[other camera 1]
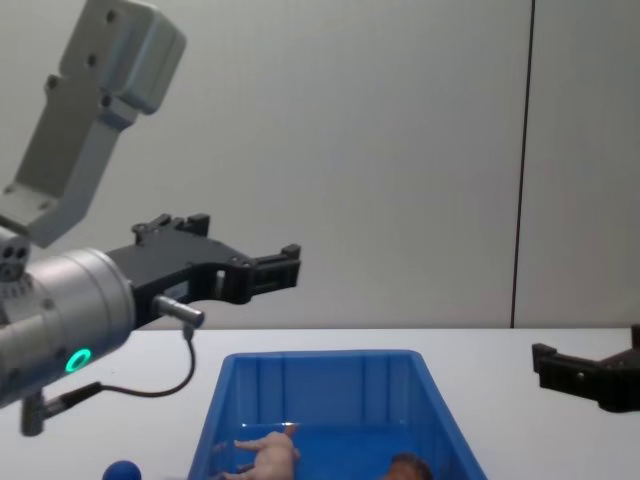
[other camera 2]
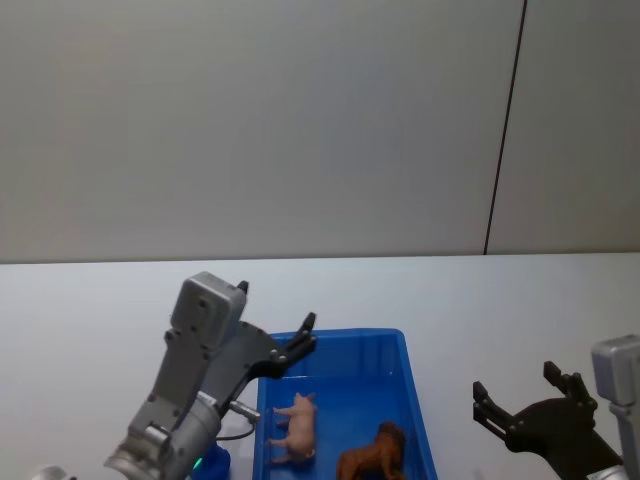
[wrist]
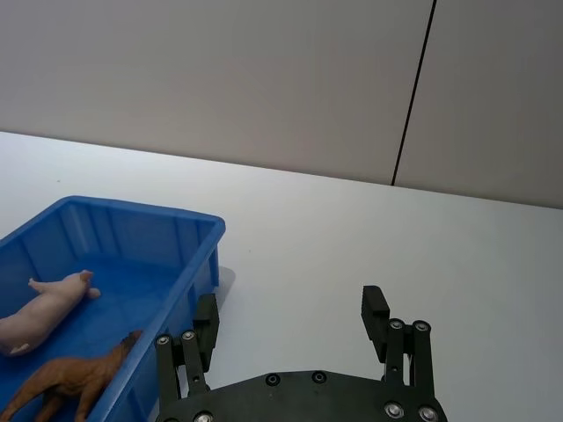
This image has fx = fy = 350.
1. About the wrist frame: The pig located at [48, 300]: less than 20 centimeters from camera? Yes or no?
no
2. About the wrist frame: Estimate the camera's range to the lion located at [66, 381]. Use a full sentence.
Measured from the camera, the lion located at [66, 381] is 23.8 centimeters away.
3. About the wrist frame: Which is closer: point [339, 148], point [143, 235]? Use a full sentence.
Weighing point [339, 148] against point [143, 235] for camera distance, the nearer is point [143, 235].
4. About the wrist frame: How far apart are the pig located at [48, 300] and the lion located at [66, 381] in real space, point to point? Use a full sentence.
The real-world distance between the pig located at [48, 300] and the lion located at [66, 381] is approximately 9.1 centimeters.
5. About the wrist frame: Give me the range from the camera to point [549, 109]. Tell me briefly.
From the lens, point [549, 109] is about 45.2 centimeters away.
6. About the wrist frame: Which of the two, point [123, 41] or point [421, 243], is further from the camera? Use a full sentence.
Seen from the camera, of point [123, 41] and point [421, 243] the further one is point [123, 41].
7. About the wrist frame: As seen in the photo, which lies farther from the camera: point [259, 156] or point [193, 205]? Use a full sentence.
Comparing how far point [259, 156] and point [193, 205] are from the camera, the farther is point [259, 156].
